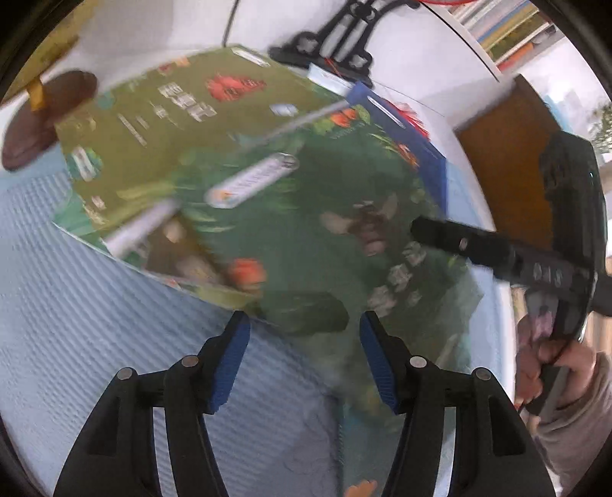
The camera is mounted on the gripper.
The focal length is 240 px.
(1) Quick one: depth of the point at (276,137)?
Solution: Approximately 5.5 in.
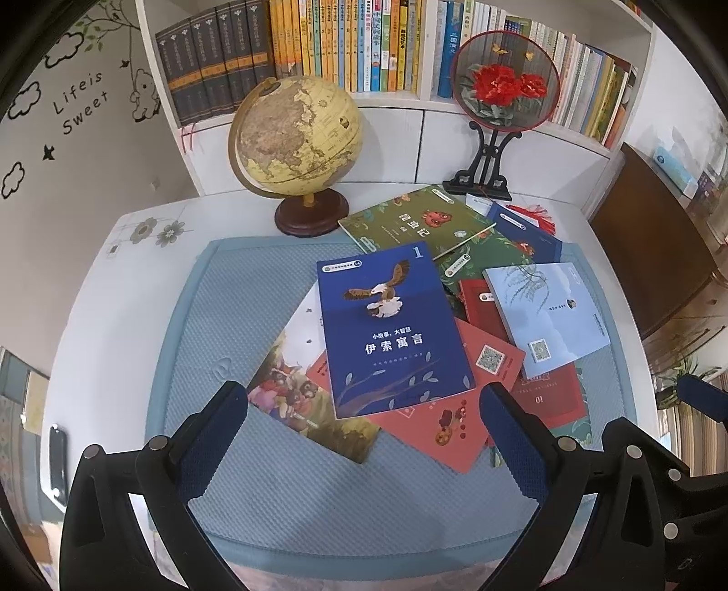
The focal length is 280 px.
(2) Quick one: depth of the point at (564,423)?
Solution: Approximately 10.8 in.
